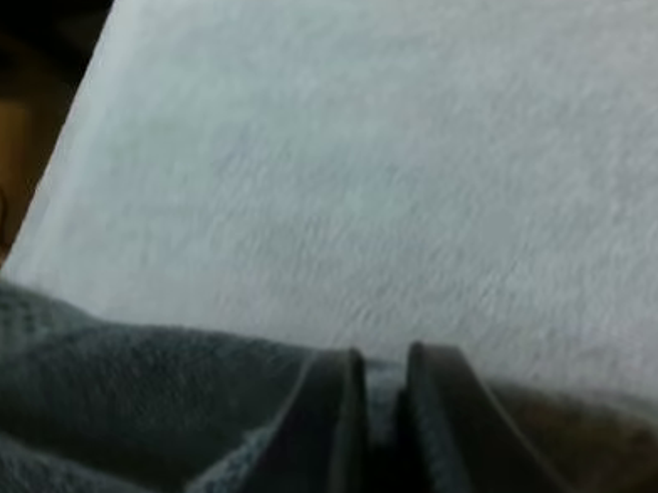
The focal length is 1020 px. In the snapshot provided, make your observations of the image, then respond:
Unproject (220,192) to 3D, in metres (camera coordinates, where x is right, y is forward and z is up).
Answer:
(-0.070, 0.663, 0.036)

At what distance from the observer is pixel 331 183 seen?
602 mm

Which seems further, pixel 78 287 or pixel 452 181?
pixel 78 287

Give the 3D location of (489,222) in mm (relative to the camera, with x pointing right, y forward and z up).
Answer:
(82, 520, 12)

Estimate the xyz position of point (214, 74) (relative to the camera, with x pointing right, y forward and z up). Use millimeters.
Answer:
(-81, 719, 122)

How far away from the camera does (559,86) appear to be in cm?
52.4

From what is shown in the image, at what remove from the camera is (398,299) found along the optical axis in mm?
538

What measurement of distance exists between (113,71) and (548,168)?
16.44 inches

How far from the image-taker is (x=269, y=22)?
2.304ft

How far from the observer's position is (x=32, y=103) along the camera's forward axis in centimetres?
231.0

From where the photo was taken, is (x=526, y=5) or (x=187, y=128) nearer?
(x=526, y=5)

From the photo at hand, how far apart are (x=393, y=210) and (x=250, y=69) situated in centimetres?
18.9

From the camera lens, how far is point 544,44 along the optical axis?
54.1 centimetres

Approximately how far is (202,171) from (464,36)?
0.205 metres

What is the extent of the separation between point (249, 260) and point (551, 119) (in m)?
0.205

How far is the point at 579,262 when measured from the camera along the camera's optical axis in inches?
18.84

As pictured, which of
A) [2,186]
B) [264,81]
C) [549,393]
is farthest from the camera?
[2,186]

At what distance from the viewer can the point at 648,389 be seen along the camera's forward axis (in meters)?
0.435

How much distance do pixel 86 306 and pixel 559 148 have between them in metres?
0.354

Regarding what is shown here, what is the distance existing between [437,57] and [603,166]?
14.0cm

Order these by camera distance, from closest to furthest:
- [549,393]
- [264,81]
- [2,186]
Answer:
1. [549,393]
2. [264,81]
3. [2,186]

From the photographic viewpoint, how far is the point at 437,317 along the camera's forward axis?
517mm

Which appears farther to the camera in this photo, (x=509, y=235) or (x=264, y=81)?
(x=264, y=81)
